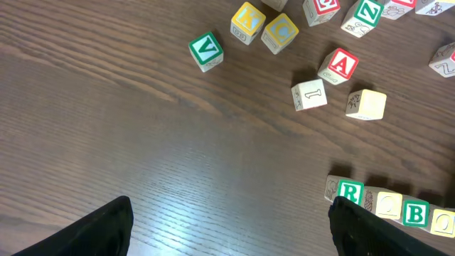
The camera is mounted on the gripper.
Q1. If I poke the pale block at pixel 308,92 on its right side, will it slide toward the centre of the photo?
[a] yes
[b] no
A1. [a]

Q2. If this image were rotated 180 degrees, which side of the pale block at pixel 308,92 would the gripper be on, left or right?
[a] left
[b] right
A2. [b]

